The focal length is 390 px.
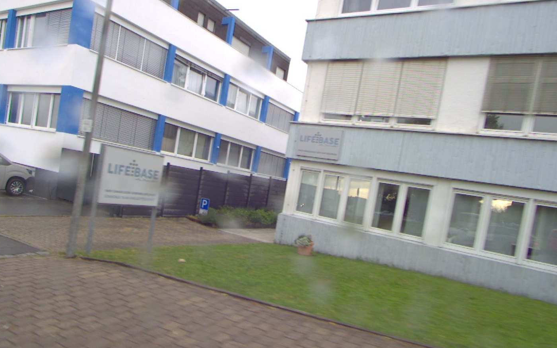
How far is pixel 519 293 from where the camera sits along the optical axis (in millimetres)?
10011

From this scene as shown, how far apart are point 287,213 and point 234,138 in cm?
1097

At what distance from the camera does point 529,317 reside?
6.93 meters

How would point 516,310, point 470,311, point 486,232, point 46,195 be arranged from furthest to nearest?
point 46,195 > point 486,232 > point 516,310 > point 470,311

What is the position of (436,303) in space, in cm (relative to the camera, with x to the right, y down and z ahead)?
(275, 219, 692)

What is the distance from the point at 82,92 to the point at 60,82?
0.92 metres

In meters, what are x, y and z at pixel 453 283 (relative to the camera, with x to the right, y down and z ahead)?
(4.44, 2.68, 10.13)

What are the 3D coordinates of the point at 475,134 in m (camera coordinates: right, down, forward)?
(5.17, -0.97, 10.84)

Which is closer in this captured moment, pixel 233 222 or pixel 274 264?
pixel 274 264

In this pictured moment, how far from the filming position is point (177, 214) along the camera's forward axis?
14.7 m

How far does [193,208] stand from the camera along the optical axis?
1519 centimetres

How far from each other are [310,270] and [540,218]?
623 cm

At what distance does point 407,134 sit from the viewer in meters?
11.7

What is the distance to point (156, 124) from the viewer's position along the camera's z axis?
18.4 m

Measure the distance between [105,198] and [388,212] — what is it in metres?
16.8

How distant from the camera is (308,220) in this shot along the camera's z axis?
12992 mm

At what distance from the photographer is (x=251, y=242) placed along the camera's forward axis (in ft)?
41.3

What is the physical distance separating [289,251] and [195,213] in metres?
5.20

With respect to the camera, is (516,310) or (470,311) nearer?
(470,311)

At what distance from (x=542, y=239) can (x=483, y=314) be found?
4.81 metres

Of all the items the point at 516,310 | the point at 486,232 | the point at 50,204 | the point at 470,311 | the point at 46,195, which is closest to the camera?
the point at 470,311

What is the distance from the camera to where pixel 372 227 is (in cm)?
1205

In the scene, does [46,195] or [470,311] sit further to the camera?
[46,195]
